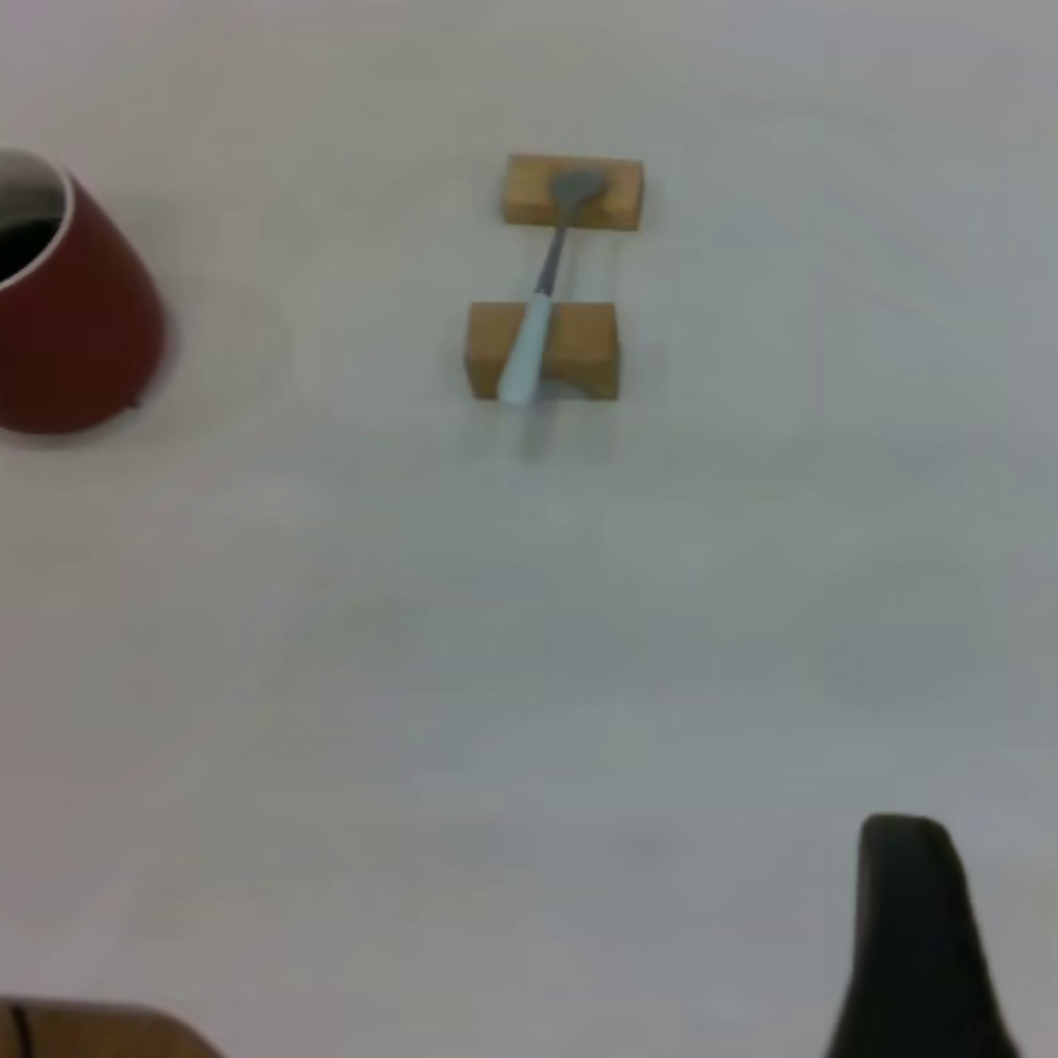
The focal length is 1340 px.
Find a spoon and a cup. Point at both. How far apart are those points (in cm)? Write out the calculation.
Spoon: at (578, 186), depth ≈ 58.8 cm
Cup: at (73, 331), depth ≈ 50.5 cm
Difference across the image ≈ 19.8 cm
Depth difference = 58.8 − 50.5 = 8.3 cm
Total distance = √(difference across the image² + depth difference²) = √(19.8² + 8.3²) = 21.5 cm
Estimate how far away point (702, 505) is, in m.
0.531
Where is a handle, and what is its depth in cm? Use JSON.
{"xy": [519, 380], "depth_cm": 52.0}
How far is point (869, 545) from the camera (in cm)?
52.3
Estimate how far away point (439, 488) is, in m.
0.535
